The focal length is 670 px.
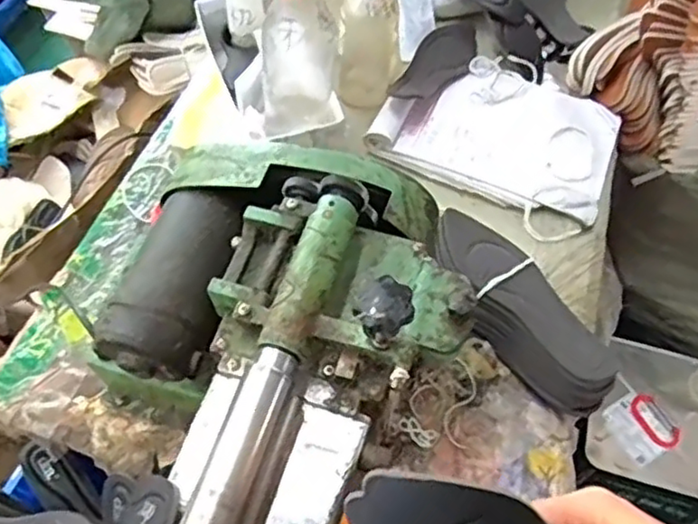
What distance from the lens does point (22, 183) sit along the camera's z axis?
126.4 centimetres

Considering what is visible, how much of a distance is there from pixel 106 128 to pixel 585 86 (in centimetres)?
97.6

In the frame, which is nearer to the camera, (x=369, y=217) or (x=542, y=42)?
(x=369, y=217)

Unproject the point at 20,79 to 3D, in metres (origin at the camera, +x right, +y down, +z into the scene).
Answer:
(-0.722, -0.400, 1.477)

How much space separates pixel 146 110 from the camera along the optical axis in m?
1.451

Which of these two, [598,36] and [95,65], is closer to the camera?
[598,36]

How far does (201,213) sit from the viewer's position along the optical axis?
592mm

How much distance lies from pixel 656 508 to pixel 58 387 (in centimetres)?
90.9

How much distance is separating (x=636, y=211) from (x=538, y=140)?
10.09 inches

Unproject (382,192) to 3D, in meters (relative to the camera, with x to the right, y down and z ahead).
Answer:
(0.028, -0.059, 0.572)

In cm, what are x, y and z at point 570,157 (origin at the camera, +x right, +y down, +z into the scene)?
(29.1, -13.8, 88.6)

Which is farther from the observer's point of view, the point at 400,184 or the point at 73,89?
the point at 73,89

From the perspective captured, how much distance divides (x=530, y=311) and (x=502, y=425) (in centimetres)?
12.3

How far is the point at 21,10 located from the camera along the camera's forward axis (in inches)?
70.82

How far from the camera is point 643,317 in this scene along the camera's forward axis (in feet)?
4.012

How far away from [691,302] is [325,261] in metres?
0.835

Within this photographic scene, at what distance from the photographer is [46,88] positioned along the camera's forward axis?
144.0 centimetres

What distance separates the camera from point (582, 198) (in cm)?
85.7

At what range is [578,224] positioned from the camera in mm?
840

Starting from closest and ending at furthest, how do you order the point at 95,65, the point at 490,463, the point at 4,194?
1. the point at 490,463
2. the point at 4,194
3. the point at 95,65

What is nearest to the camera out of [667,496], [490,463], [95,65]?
[490,463]

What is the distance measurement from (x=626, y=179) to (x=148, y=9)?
0.888 m

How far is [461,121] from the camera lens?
911 mm
